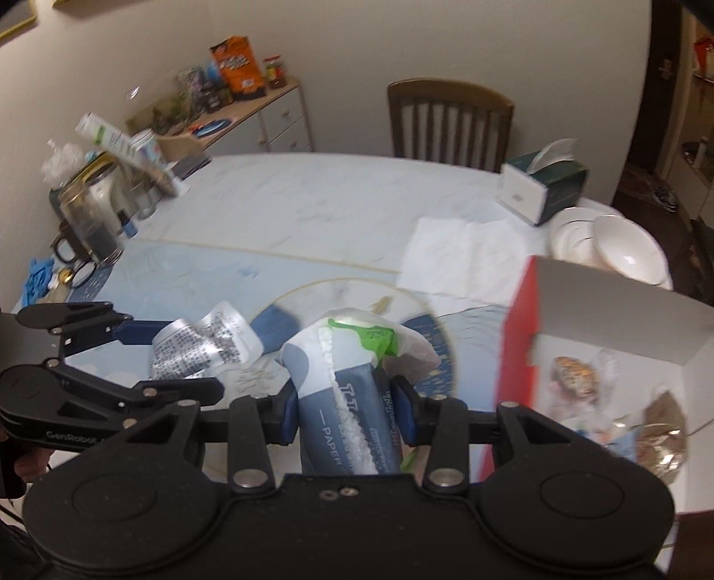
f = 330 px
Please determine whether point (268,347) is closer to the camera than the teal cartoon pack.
No teal cartoon pack in this image
Depth estimate for point (397,77), please. No need to be exact.
978 millimeters
